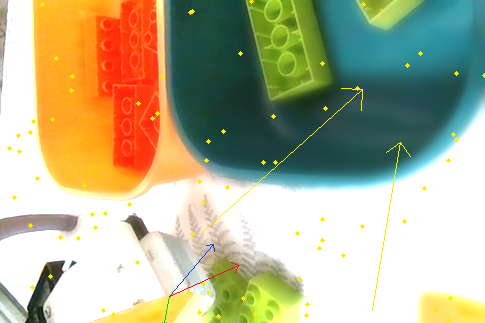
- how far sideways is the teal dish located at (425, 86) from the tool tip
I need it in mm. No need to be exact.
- 59 mm to the right
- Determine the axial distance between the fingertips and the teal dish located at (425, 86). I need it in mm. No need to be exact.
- Around 136 mm
